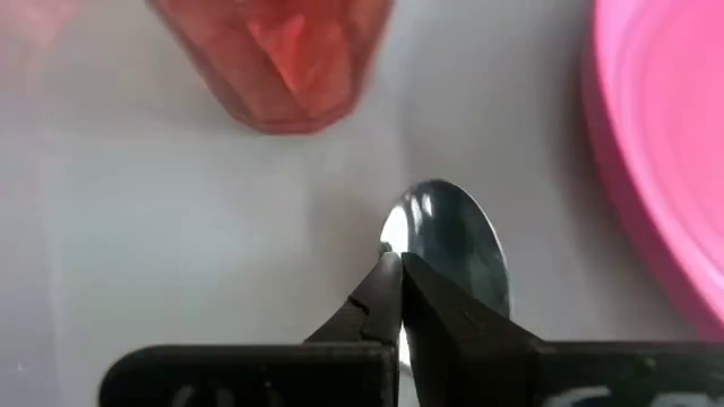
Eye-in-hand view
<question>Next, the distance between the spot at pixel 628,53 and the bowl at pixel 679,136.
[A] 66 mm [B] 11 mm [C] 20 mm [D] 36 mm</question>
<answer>D</answer>
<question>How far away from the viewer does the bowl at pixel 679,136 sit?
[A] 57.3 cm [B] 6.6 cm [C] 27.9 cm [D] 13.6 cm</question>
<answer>D</answer>
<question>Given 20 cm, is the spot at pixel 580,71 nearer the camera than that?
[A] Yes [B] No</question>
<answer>A</answer>
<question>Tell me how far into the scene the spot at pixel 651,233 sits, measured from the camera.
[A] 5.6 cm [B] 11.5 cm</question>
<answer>B</answer>
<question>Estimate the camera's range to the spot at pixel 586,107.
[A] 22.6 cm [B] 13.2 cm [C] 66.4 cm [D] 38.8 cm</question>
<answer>B</answer>
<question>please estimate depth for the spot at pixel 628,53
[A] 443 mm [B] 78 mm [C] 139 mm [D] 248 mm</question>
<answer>C</answer>
